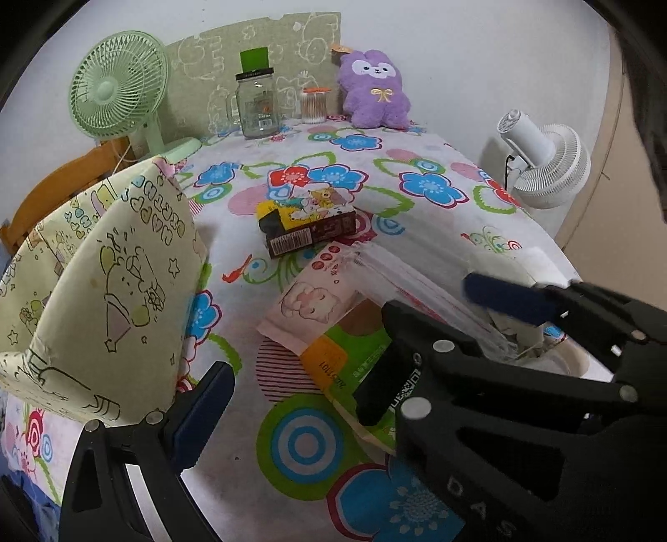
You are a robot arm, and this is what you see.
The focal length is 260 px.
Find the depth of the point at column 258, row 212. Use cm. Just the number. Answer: 19.6
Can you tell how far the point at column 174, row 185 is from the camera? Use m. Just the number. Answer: 0.139
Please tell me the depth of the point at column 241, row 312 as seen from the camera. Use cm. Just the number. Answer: 16.4
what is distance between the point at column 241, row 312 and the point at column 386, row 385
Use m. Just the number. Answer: 0.106
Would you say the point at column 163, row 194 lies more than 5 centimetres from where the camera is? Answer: Yes
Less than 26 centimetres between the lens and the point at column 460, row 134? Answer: No
